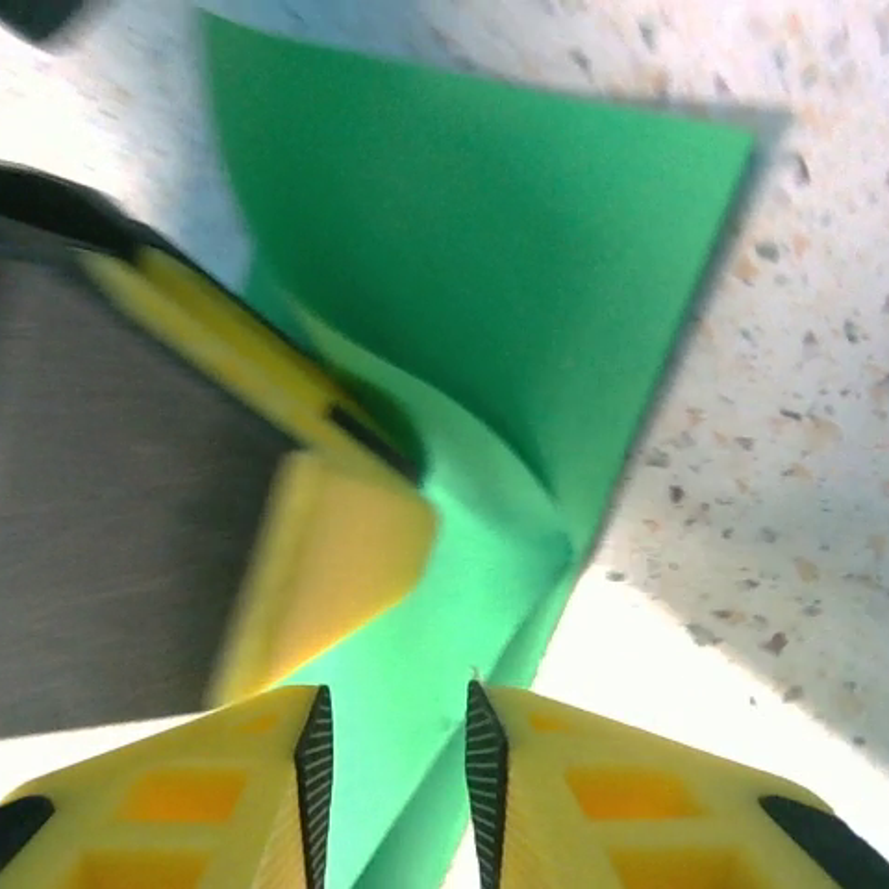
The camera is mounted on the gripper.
Which side of the fingers is the green paper @ (488, 249) on, and how far over, in cm?
1.5 cm right

Project the fingertip-to-green paper @ (488, 249) vector onto the approach axis: how long is it, in cm?
approximately 5.5 cm

The green paper @ (488, 249) relative to the end effector axis, up/down, as seen from the wrist camera, in cm?
4.9 cm up

